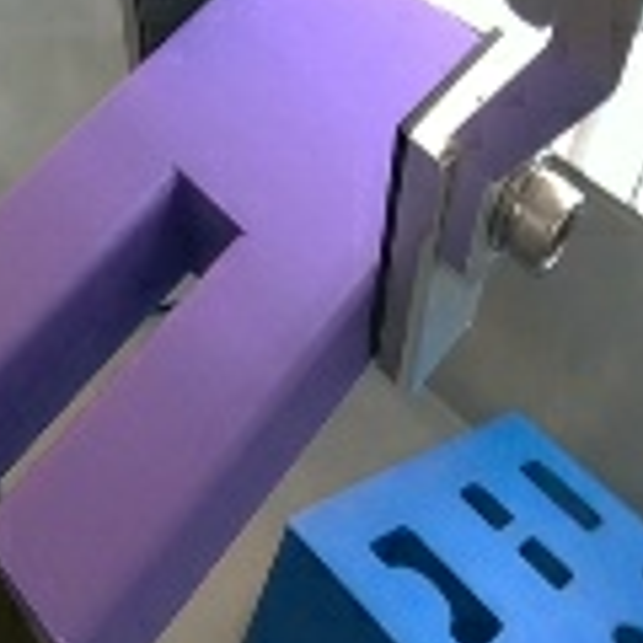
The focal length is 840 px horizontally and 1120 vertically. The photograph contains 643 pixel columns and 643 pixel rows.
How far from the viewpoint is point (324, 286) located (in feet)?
0.408

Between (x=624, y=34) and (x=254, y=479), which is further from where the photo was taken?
(x=254, y=479)

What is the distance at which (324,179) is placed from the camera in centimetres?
13.3

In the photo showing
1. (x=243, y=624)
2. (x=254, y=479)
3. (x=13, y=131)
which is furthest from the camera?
(x=13, y=131)

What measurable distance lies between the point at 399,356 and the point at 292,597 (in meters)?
0.203

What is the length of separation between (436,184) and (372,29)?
0.155ft

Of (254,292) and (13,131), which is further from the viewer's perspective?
(13,131)

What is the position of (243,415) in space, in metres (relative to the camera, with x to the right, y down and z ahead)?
(-0.011, 0.010, 0.115)

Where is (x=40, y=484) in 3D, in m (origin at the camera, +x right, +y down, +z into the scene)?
(-0.038, 0.017, 0.110)

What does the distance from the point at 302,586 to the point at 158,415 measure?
20.8 cm

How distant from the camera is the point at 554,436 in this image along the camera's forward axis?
1.868 feet

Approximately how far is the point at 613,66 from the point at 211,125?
0.208 ft

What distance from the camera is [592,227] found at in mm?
571

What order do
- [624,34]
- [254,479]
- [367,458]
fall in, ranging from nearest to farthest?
[624,34]
[254,479]
[367,458]

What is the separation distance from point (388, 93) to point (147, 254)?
0.146 feet

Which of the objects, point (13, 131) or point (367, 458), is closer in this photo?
point (13, 131)

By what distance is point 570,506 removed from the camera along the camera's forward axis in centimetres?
45.4

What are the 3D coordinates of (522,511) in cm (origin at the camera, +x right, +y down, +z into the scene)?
(9.5, 6.9, 40.7)

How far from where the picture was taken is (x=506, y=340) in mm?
591

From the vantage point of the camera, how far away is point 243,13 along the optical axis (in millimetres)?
149

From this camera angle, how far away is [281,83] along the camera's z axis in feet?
0.465

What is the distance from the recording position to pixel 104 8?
515 millimetres

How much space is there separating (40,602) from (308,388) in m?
0.044
